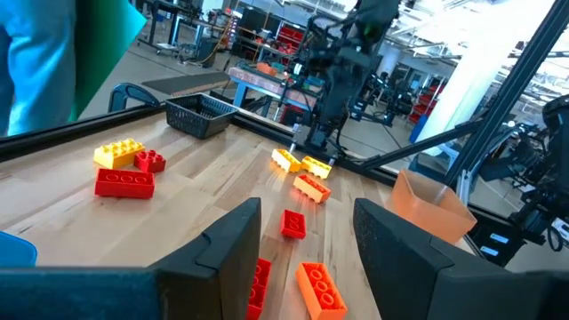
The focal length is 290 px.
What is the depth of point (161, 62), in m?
4.390
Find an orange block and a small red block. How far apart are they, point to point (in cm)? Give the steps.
Orange block: at (326, 307), depth ≈ 28.9 cm
Small red block: at (148, 160), depth ≈ 42.5 cm
Offset across the image ≈ 28.6 cm
Depth offset = 42.5 − 28.9 = 13.6 cm
Distance = √(offset across the image² + depth offset²) = √(28.6² + 13.6²) = 31.7 cm
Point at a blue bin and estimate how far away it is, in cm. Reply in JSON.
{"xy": [19, 252], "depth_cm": 18.5}
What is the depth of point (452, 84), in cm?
386.2
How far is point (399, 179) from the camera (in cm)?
68.3
